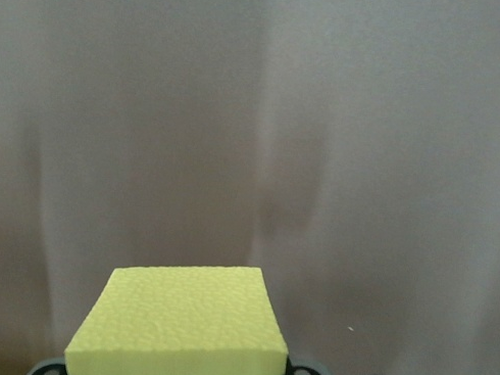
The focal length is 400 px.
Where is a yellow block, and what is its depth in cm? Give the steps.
Position in the image: (175, 359)
Edge pixels: (65, 355), (286, 355)
Size in pixels = 286 - 65 = 221 px
Real size ≈ 6.0 cm
Distance = focal length · real size / size in pixels = 400 · 6.0 / 221 = 10.9 cm
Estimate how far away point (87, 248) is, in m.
0.212
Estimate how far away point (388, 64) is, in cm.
17.1
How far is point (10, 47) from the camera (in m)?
0.187
